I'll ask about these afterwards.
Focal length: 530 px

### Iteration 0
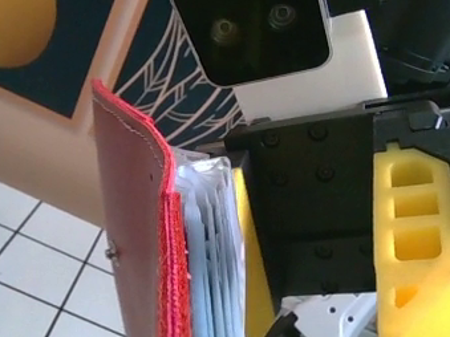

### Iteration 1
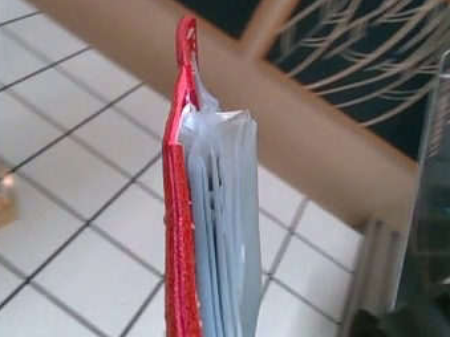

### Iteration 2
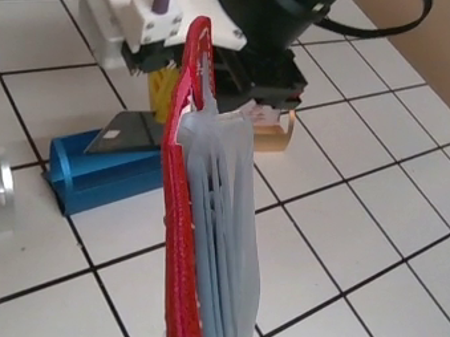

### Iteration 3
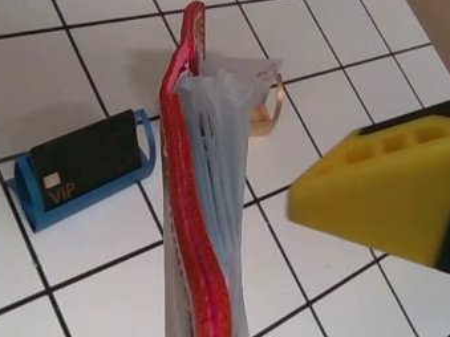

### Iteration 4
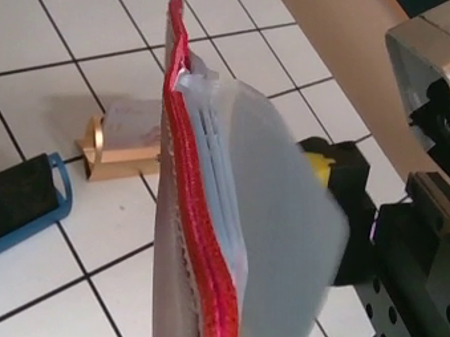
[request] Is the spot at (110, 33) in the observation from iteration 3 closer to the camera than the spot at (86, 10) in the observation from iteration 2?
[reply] no
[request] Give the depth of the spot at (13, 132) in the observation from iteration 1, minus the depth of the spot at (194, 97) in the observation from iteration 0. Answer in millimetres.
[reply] -177 mm
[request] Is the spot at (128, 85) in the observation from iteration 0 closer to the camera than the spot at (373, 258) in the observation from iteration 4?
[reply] no
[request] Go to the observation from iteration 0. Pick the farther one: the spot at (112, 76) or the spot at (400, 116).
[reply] the spot at (112, 76)
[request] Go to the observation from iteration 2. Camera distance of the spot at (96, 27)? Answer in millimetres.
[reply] about 259 mm
